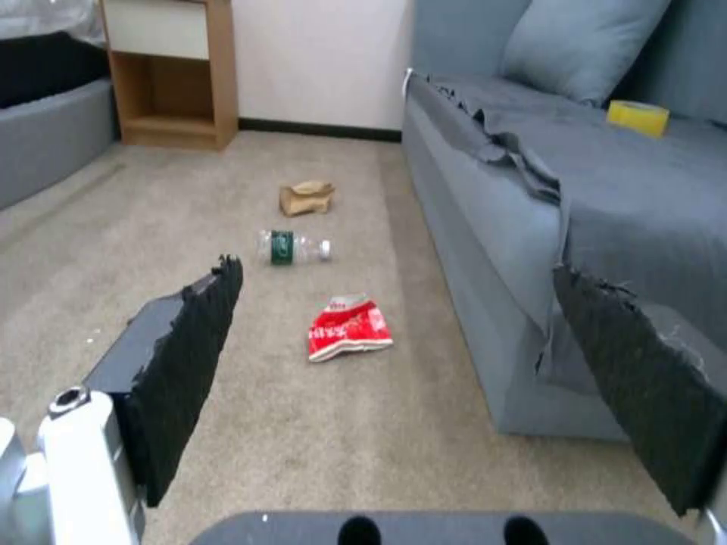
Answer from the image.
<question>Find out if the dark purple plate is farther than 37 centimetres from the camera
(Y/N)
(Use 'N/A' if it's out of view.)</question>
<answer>N/A</answer>
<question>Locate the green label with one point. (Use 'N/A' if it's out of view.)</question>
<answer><282, 248></answer>
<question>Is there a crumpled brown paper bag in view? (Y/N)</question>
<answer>Y</answer>
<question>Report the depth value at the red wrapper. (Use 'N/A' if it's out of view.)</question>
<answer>72.9 centimetres</answer>
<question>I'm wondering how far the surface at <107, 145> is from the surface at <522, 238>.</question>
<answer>157.9 centimetres</answer>
